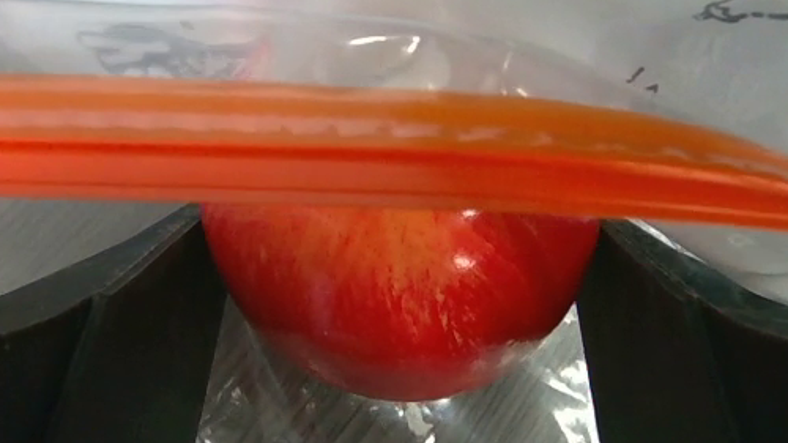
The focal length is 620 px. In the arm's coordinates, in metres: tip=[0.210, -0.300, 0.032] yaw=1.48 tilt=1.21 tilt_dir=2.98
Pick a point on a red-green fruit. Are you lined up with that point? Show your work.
Red-green fruit: pixel (394, 303)
Going straight down, the gripper lands at: (385, 223)
Gap right in the picture: about -0.012 m
Gap up in the picture: about -0.026 m
Picture right, in the arm's axes = (cos(yaw), sin(yaw)) = (cos(1.48), sin(1.48)) = (0.091, 0.996)
Picture up, in the arm's axes = (-sin(yaw), cos(yaw)) = (-0.996, 0.091)
Move = gap right * picture right + gap up * picture up = -0.012 * (0.091, 0.996) + (-0.026) * (-0.996, 0.091) = (0.025, -0.014) m
New position = tip + move = (0.210, -0.300) + (0.025, -0.014) = (0.235, -0.314) m
Distance to move = sqrt(0.025^2 + (-0.014)^2) = 0.029 m
Lined up (within 0.02 m)? 0.029 >= 0.02, so no
